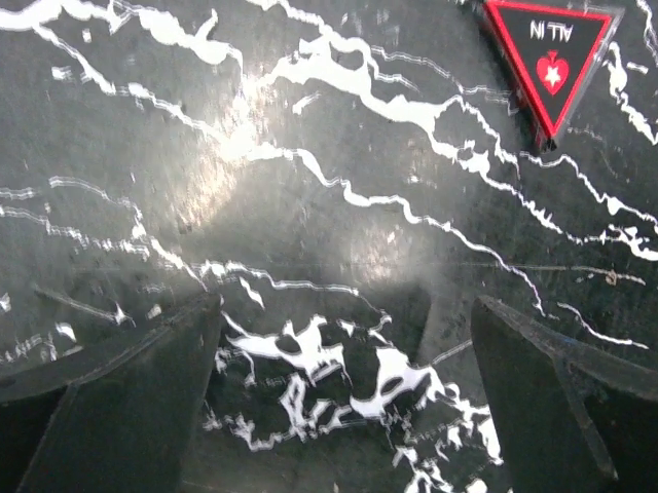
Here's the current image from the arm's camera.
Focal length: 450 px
Where along the depth axis is the surface at (438, 427), counting from the camera? Answer in a sentence. -> Looking through the camera, the surface at (438, 427) is about 17.2 cm away.
Find the depth of the surface at (118, 408). Answer in a sentence. -> The distance between the lens and the surface at (118, 408) is 8.6 cm.
Kindly provide the distance between the surface at (600, 29) and the surface at (296, 391). Answer in a sentence. -> The Euclidean distance from the surface at (600, 29) to the surface at (296, 391) measures 19.1 cm.
Measure how far the surface at (438, 155) and the surface at (425, 297) are from each other. Answer in a sentence. -> From the surface at (438, 155) to the surface at (425, 297) it is 5.5 cm.
